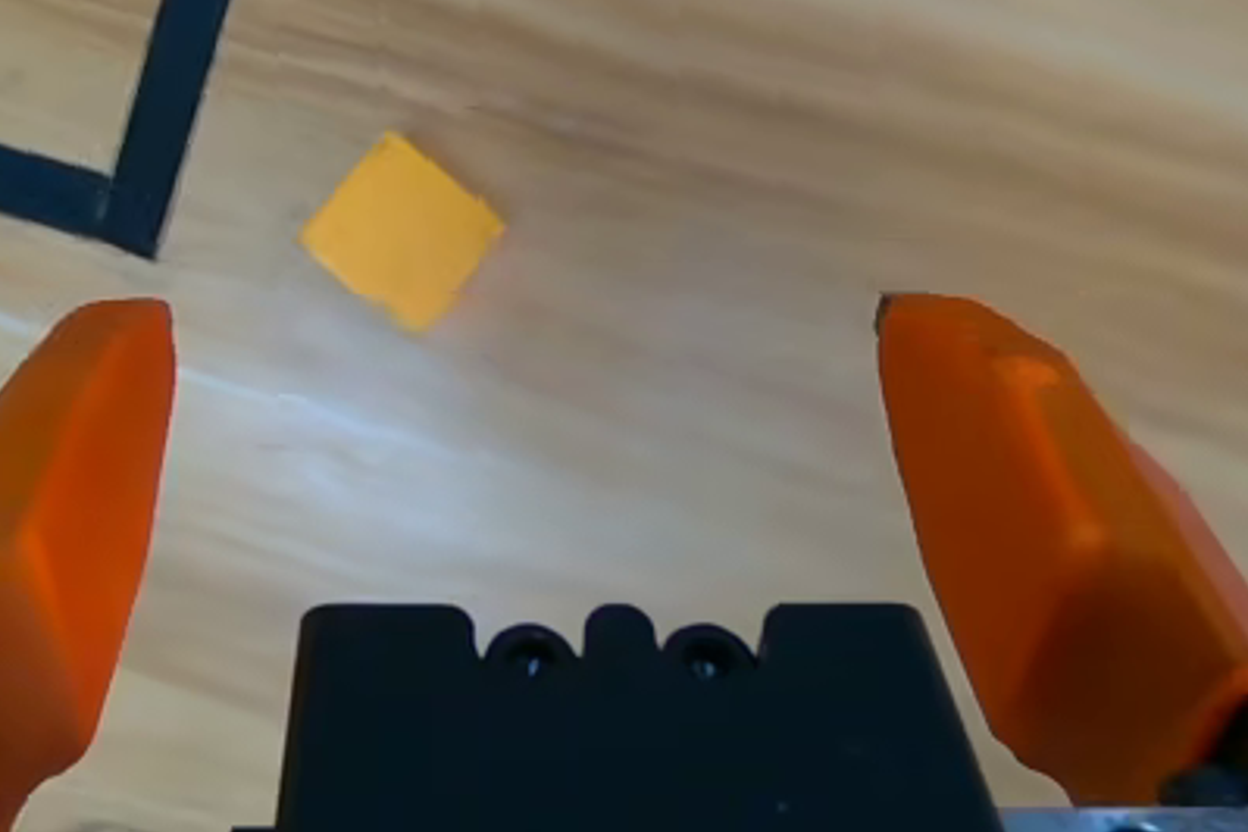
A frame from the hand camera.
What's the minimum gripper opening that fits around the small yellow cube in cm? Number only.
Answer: 4
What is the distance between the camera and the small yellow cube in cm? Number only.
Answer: 33
